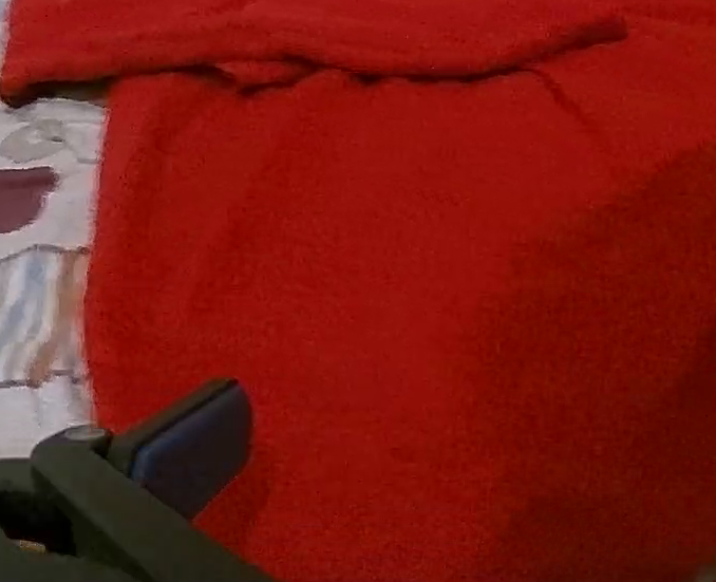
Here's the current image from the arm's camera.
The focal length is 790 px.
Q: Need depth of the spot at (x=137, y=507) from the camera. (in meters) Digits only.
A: 0.083
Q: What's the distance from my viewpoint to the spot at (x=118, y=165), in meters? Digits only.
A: 0.295
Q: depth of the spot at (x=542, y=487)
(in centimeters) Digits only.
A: 19.2
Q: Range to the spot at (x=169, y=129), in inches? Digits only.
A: 12.5
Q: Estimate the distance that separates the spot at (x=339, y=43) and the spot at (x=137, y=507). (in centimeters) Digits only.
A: 29.6
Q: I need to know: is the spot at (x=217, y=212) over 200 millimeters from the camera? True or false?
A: True.
